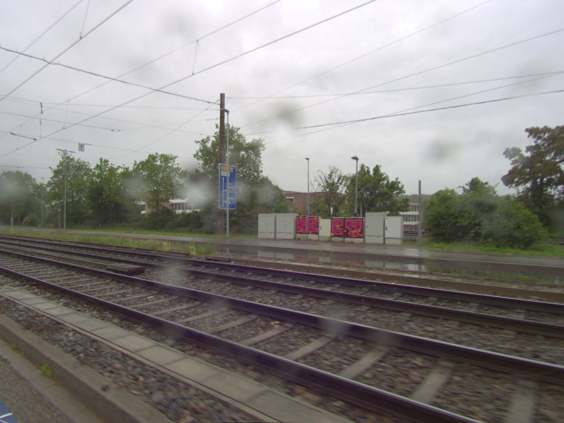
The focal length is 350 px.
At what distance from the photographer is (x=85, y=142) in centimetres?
1947

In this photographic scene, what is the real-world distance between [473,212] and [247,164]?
3160cm

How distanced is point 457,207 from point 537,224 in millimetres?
3272

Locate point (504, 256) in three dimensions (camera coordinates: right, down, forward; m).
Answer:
(8.27, 1.62, 13.82)

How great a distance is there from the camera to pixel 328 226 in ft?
68.4

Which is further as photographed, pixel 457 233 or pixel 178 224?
pixel 178 224

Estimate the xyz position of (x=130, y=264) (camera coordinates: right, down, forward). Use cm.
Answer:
(-487, 166, 1097)

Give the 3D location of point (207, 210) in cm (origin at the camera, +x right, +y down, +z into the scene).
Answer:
(-1002, -18, 4664)

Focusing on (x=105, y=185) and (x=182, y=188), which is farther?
(x=105, y=185)

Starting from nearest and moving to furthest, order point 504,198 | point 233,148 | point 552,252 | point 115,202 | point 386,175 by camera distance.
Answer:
point 552,252, point 504,198, point 386,175, point 233,148, point 115,202

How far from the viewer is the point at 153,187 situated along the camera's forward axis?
4838 cm

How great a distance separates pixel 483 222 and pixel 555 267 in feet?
22.0

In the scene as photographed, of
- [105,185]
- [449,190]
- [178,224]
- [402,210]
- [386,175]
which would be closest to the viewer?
[449,190]

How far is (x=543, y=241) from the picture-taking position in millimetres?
16049

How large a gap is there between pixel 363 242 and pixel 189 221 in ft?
110

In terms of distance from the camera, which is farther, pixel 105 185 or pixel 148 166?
pixel 105 185

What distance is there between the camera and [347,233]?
20.0 meters

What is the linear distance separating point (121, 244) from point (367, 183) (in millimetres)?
26741

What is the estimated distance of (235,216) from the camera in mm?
44712

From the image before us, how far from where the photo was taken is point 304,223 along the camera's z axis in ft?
71.9

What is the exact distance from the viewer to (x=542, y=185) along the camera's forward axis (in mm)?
31239

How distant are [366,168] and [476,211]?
866 inches

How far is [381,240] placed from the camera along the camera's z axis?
61.8 feet
